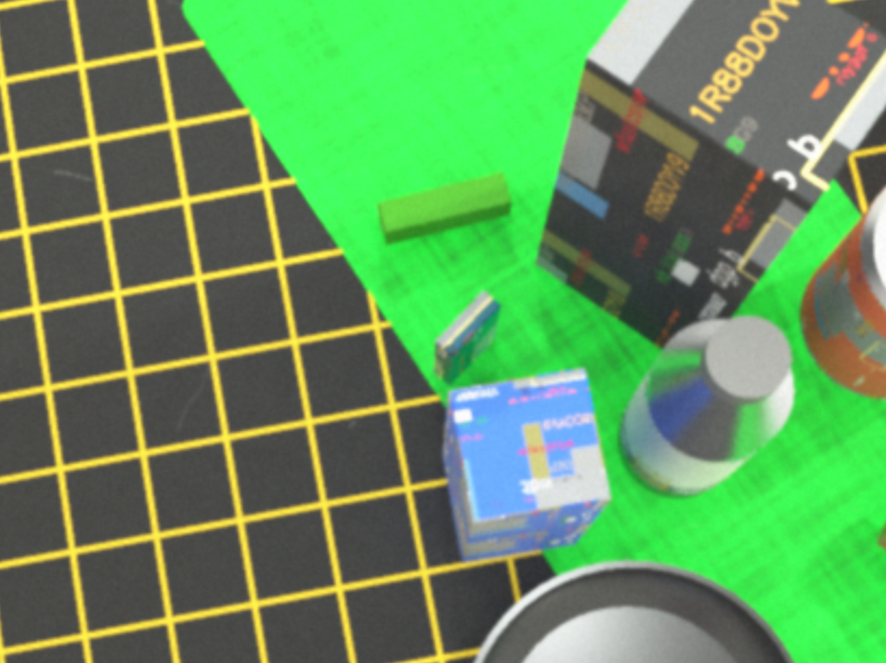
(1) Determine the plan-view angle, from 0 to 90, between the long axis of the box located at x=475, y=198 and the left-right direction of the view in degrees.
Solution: 14 degrees
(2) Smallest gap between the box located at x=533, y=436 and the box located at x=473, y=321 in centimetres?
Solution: 3 cm
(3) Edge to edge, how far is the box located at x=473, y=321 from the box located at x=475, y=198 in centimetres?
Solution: 5 cm
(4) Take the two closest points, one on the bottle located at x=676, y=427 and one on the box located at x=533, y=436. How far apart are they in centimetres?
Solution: 3 cm
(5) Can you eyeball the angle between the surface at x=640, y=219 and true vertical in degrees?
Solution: 0 degrees
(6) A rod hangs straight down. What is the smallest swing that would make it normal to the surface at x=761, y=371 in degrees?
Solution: 0 degrees
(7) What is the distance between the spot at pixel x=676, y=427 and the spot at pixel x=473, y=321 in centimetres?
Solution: 11 cm
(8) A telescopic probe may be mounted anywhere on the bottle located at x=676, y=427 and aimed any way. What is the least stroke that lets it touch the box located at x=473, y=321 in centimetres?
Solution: 7 cm
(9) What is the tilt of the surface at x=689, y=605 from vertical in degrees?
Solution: 65 degrees
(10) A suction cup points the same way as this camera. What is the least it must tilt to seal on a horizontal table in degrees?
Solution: 15 degrees
